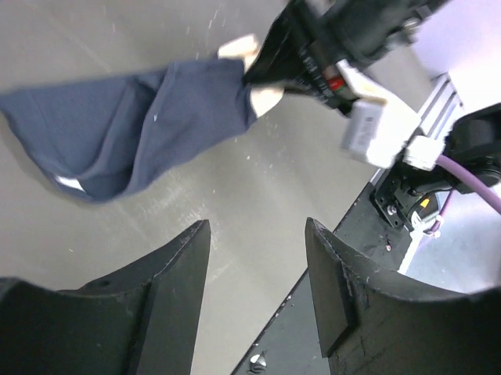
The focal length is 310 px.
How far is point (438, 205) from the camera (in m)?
0.502
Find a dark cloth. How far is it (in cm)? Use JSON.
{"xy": [110, 134], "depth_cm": 24.2}
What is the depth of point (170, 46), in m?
0.293
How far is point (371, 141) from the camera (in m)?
0.204
